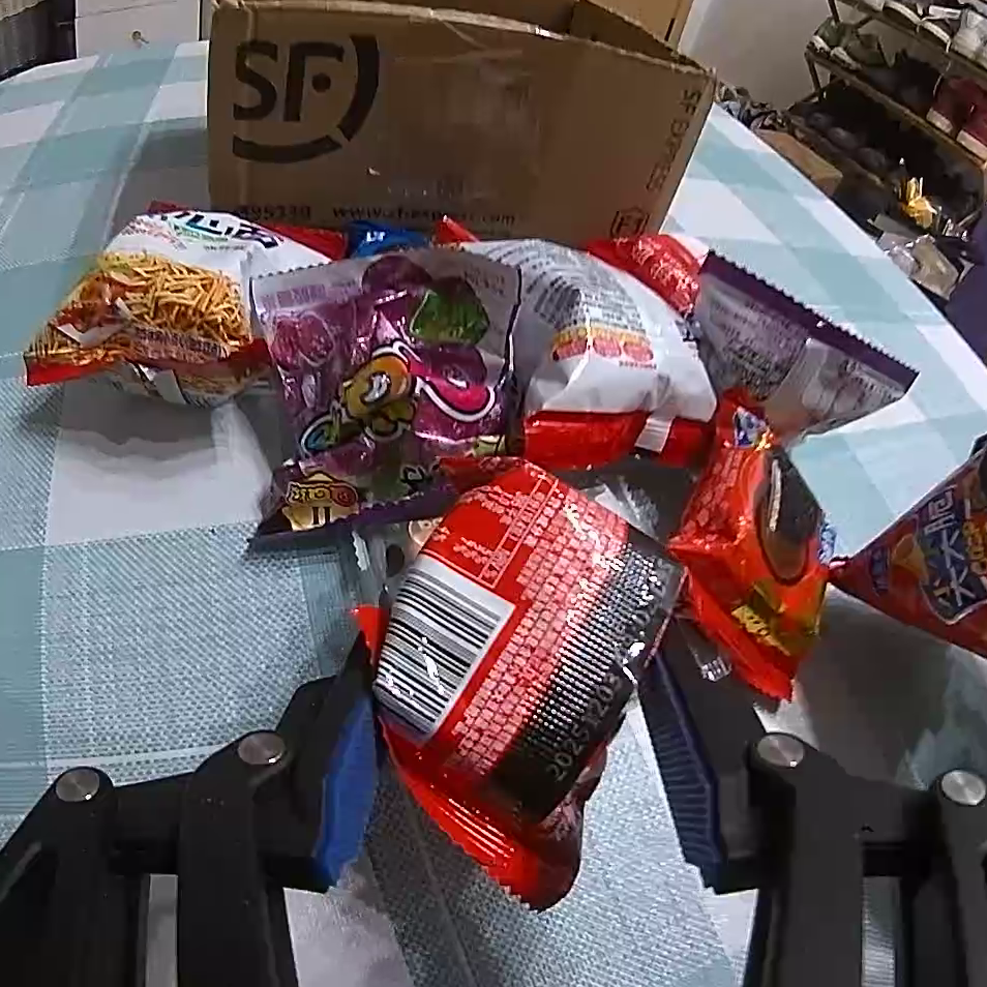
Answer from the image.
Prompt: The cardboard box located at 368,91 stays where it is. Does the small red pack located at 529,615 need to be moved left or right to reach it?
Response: left

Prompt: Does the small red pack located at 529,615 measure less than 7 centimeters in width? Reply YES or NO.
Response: YES

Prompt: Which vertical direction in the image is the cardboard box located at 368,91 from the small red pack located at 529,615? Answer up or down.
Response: up

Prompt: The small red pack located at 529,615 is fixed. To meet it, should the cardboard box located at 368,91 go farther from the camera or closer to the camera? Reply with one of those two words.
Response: closer

